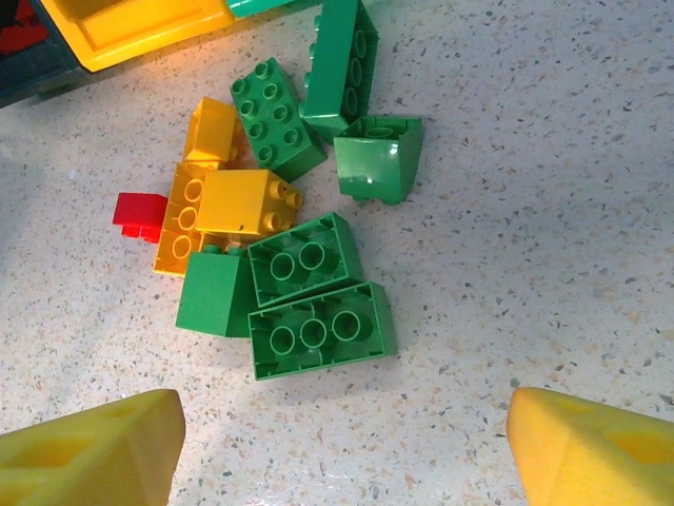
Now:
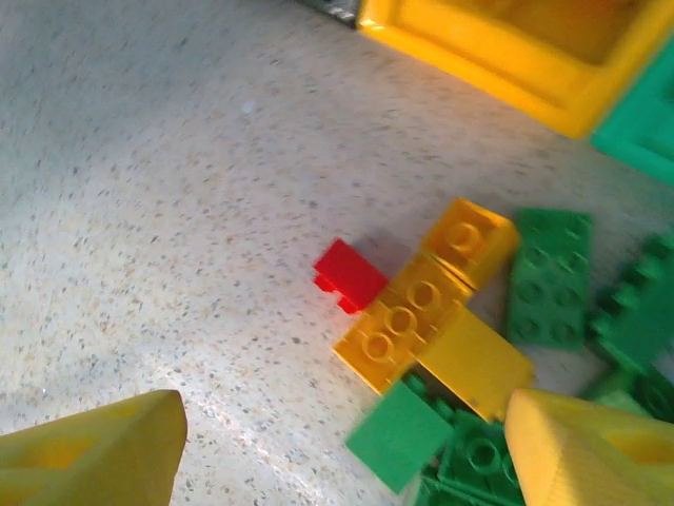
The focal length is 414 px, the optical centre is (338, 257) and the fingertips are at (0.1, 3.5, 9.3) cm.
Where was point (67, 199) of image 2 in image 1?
out of view
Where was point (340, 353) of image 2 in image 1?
[161, 270]
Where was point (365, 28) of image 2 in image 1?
[91, 67]
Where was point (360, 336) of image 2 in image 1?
[168, 249]
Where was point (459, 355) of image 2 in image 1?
[219, 203]
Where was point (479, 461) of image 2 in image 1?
[284, 273]
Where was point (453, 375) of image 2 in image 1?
[223, 220]
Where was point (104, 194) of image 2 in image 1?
[12, 294]
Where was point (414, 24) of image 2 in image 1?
[106, 39]
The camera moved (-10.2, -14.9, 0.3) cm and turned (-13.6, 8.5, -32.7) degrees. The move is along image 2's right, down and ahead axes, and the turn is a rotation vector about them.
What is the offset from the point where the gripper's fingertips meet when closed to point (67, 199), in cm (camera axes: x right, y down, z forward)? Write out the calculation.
Same point in image 1: out of view, so can't triangulate
Estimated depth: about 25.5 cm
Right of the camera: about -16.9 cm
Down from the camera: about -3.6 cm
From the fingertips = (right, down, depth) - fingertips = (-16.9, -3.6, 25.5) - (0.1, 3.5, 9.3) = (-17.0, -7.1, 16.2) cm
Between the fingers? no
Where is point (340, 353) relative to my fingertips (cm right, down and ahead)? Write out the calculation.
Same point in image 1: (161, 270)
Lens distortion: small
Corrected for the turn = (161, 270) rotated by (13.6, -8.5, 32.7) degrees = (128, 42)
Parallax in y = 42 - 353 = -311 px
Pixels from centre = 42 - 257 = -215 px
Depth = (focal length * move down - pixels from centre * move ahead) / parallax = (414 * (-14.9) - (-215) * 0.3) / (-311) = (-6168.6 - (-64.5)) / (-311) = -6104.1 / (-311) = 19.6 cm
Right of the camera = (x - centre x) * depth / focal length = (340 - 338) * 19.6 / 414 = 0.1 cm
Down from the camera = (y - centre y) * depth / focal length = (353 - 257) * 19.6 / 414 = 4.5 cm
From the fingertips = (right, down, depth) - fingertips = (0.1, 4.5, 19.6) - (0.1, 3.5, 9.3) = (0.0, 1.0, 10.3) cm
Between the fingers? no
